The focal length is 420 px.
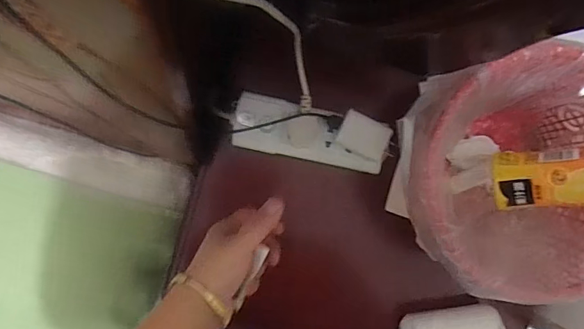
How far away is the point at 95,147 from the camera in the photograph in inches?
18.30

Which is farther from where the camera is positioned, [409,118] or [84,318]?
[84,318]

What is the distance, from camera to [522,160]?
413mm

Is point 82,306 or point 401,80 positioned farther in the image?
point 401,80

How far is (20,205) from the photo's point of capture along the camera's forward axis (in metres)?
0.446

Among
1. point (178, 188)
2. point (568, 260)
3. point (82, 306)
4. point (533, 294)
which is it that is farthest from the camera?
point (178, 188)

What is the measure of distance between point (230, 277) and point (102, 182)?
0.648 feet

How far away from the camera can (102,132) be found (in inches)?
18.32

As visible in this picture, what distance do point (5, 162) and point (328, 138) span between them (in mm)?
333

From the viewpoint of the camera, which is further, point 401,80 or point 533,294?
point 401,80

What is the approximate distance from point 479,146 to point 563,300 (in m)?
0.186

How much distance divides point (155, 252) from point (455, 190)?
1.185 feet

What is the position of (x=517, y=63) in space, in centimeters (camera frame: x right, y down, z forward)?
(20.3, -9.1, 37.4)

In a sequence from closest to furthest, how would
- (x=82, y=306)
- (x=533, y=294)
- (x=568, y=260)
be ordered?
(x=533, y=294) < (x=568, y=260) < (x=82, y=306)

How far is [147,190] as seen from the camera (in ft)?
1.593

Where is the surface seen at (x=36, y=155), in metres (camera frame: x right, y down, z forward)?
(-0.259, -0.009, 0.444)

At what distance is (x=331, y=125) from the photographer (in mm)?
468

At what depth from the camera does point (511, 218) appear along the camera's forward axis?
47.3cm

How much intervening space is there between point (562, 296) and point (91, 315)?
47.3 centimetres

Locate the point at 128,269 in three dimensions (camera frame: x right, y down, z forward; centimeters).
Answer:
(-18.5, 12.0, 48.8)

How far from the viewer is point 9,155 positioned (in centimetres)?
44.6

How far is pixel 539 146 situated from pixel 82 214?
0.521 m

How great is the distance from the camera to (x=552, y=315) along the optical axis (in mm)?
508
